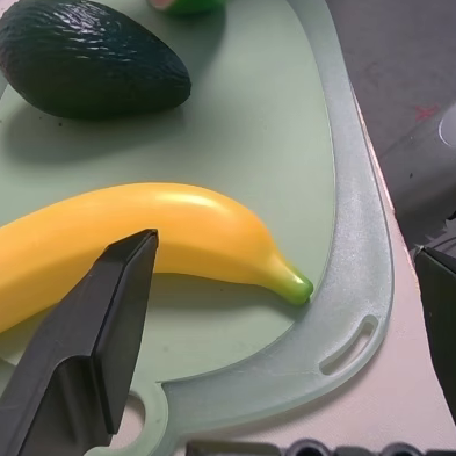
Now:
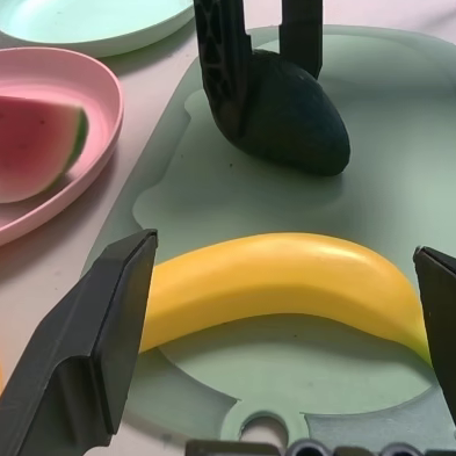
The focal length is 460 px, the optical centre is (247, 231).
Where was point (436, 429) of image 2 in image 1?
[302, 367]
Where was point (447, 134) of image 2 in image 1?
[292, 61]
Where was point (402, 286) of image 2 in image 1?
[250, 223]
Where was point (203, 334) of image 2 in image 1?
[38, 319]
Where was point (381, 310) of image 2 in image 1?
[227, 253]
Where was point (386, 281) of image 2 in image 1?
[230, 221]
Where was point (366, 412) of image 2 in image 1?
[228, 366]
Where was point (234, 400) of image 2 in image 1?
hidden
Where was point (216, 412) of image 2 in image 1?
hidden
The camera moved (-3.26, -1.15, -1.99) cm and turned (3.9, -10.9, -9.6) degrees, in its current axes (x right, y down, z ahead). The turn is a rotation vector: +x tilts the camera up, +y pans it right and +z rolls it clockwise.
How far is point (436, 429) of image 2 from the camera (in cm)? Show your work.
In image 1: (302, 367)
Lens distortion: small
Corrected for the turn = (302, 367) rotated by (-3.9, 10.9, 9.6) degrees = (368, 423)
Shift in x = 368 - 436 = -68 px
Pixels from centre = 368 - 247 = 121 px
Depth = (focal length · move right - pixels from centre · move ahead) / shift = (460 · (-3.26) - 121 · (-1.99)) / (-68) = (-1499.6 - (-240.79)) / (-68) = -1258.81 / (-68) = 18.5 cm
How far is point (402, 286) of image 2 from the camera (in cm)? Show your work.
In image 1: (250, 223)
Lens distortion: small
Corrected for the turn = (250, 223) rotated by (-3.9, 10.9, 9.6) degrees = (337, 263)
Shift in x = 337 - 402 = -65 px
Pixels from centre = 337 - 247 = 90 px
Depth = (focal length · move right - pixels from centre · move ahead) / shift = (460 · (-3.26) - 90 · (-1.99)) / (-65) = (-1499.6 - (-179.1)) / (-65) = -1320.5 / (-65) = 20.3 cm
